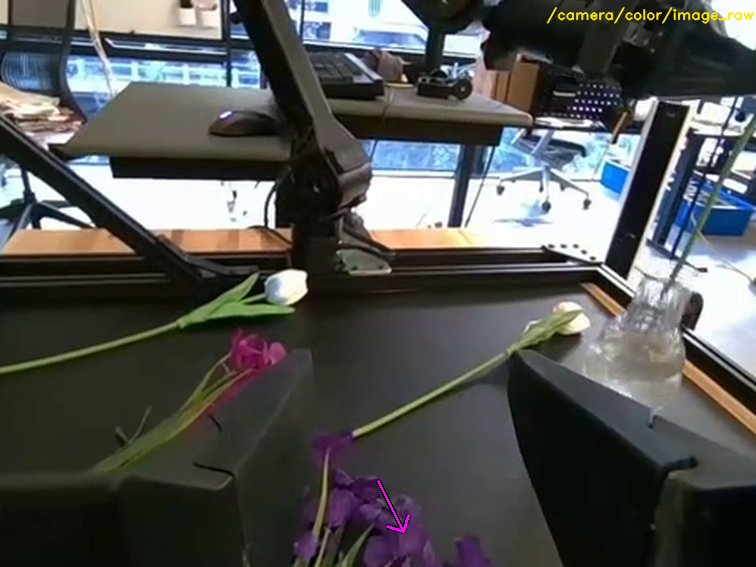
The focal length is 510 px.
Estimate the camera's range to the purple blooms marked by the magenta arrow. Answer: 304 mm, roughly.
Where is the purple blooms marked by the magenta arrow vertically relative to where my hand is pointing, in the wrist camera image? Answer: A correction of 189 mm down.
